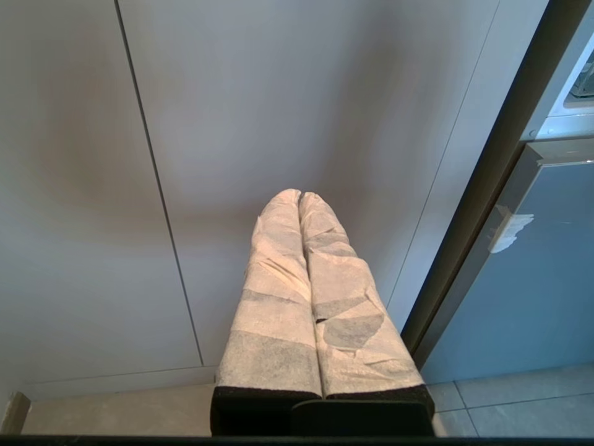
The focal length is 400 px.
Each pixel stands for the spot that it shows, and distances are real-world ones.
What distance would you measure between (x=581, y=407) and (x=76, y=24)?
1.448 meters

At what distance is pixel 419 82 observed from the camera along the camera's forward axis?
57.6cm

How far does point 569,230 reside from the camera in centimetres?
73.7

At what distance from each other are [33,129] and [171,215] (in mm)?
233

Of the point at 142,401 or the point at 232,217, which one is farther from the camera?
the point at 142,401

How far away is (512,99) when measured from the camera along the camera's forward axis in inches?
25.52

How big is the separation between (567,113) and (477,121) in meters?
0.128

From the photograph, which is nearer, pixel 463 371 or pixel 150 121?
pixel 150 121

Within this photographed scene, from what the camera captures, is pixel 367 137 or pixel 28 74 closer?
pixel 28 74

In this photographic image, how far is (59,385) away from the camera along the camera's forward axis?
1.008 meters

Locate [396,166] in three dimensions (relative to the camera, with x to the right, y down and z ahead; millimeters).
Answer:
(162, -93, 681)

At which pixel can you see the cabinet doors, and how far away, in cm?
(52,185), 57.2 cm

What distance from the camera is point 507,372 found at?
1.205 m

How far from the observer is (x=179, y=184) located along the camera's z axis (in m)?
0.614

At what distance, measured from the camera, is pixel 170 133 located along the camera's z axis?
0.549 m

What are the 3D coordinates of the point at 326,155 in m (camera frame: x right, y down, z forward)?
(0.043, -0.103, 0.627)

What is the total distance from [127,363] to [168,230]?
0.507 meters

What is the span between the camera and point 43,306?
768 millimetres
